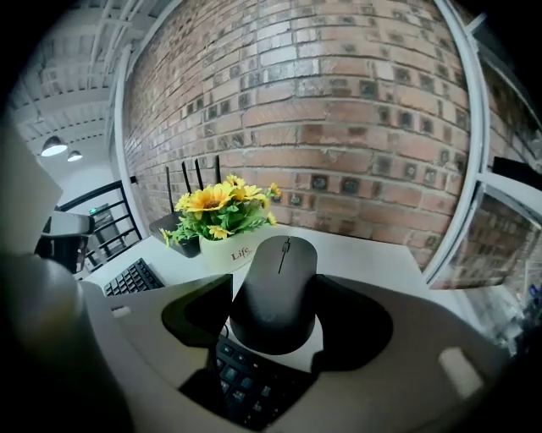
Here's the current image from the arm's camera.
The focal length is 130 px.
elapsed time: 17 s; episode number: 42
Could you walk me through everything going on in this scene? A gripper with dark fingertips is holding a dark computer mouse above a white desk. On the desk are keyboards, a pale pot of yellow flowers and a dark device with several upright antennas. Behind the desk is a brick wall, and hanging lamps and a dark railing can be seen off to the left.
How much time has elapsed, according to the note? The elapsed time is 17 seconds.
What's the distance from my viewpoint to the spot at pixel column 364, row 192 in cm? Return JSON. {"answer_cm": 28.2}
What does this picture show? It shows a gripper holding a dark computer mouse over a white desk with keyboards and a pot of yellow flowers, in front of a brick wall.
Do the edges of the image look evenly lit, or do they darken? The corners darken to black.
